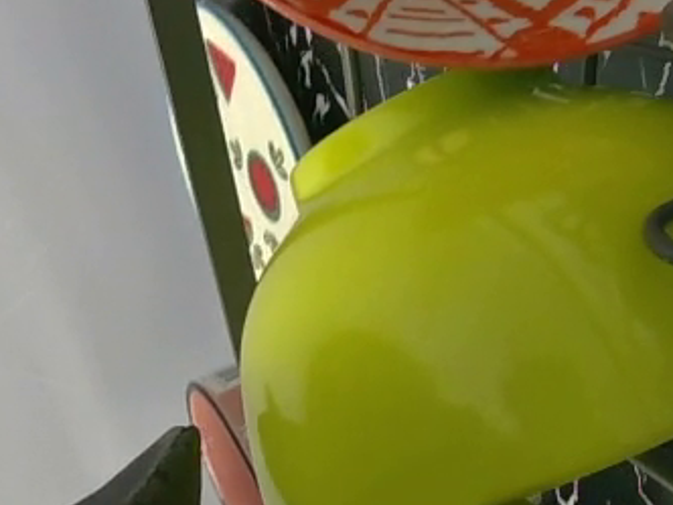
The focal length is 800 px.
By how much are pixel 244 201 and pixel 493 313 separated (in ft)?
1.313

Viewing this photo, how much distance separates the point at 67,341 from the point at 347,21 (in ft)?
1.755

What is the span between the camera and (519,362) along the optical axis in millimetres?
109

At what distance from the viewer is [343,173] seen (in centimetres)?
14.0

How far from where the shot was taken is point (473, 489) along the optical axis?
4.07 inches

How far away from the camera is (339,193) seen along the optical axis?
136mm

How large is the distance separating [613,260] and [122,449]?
60.6 cm

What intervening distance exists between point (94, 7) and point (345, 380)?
20.06 inches

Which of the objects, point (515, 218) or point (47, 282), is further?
point (47, 282)

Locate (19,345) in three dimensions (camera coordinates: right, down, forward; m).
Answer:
(-0.241, 0.071, 0.592)

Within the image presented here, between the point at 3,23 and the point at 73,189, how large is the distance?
0.118m

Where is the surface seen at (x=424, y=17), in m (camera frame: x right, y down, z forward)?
(0.014, -0.037, 0.131)

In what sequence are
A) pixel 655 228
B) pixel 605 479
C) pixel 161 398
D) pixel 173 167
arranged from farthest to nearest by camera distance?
pixel 161 398 > pixel 173 167 > pixel 605 479 > pixel 655 228

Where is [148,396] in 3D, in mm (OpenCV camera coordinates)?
(-157, 120, 651)

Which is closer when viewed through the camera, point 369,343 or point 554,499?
point 369,343

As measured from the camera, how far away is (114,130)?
587 mm

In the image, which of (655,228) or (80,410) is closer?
(655,228)

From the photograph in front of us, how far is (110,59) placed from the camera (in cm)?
57.4

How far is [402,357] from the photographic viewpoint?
0.372 ft

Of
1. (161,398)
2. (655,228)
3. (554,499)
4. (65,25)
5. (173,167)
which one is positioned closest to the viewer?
(655,228)

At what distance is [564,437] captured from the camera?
0.105m

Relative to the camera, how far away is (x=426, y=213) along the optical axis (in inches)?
4.73
